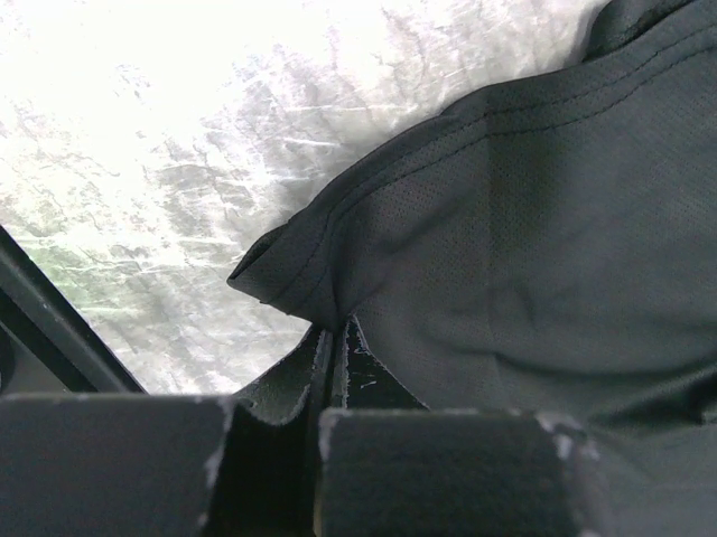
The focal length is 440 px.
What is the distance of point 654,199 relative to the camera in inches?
6.00

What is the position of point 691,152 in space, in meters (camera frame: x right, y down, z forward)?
(0.111, -0.039, 0.144)

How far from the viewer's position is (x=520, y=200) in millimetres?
146

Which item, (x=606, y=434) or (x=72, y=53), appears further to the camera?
(x=606, y=434)

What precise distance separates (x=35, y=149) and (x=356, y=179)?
0.095 m

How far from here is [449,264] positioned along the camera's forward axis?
0.156 m

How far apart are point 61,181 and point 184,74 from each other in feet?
0.171

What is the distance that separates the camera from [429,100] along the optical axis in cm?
12.9

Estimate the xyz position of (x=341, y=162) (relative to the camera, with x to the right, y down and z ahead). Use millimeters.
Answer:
(-5, -34, 137)

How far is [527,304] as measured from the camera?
0.168 metres

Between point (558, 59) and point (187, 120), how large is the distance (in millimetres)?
109

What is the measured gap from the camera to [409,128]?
13.3 centimetres

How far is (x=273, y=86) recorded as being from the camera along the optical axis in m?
0.123

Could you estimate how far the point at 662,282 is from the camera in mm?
170

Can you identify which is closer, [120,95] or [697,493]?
[120,95]

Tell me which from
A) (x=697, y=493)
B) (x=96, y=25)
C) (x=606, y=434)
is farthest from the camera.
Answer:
(x=697, y=493)

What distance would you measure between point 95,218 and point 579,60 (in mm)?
156

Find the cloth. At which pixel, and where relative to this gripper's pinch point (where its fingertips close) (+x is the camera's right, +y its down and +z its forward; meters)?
[504,246], offset (0.058, -0.026, 0.005)
